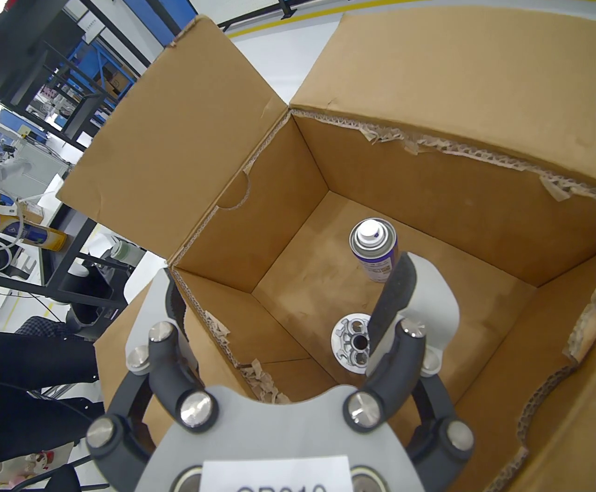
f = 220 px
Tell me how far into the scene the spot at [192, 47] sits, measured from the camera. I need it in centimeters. It's 20.1 cm away.
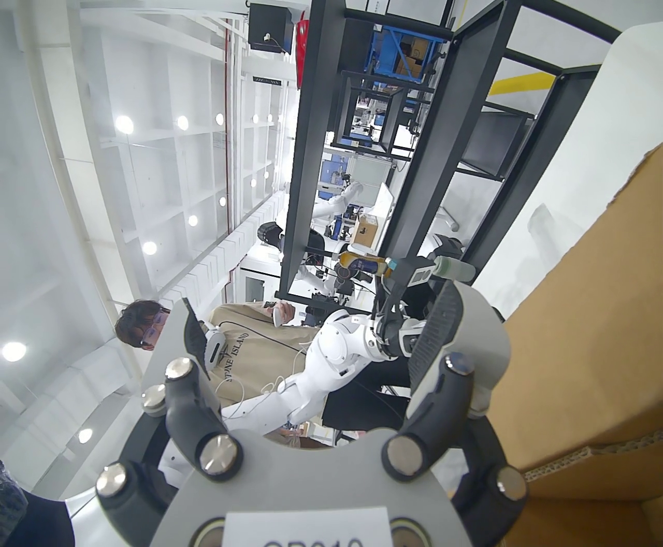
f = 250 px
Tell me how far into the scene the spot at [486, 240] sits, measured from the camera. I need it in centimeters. It's 92.1 cm away.
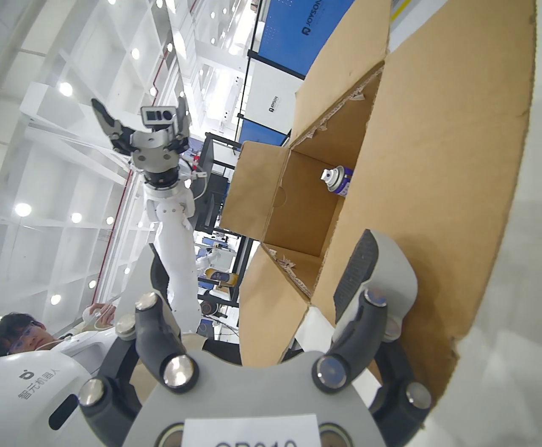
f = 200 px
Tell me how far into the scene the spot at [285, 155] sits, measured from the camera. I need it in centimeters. It's 50.5 cm away.
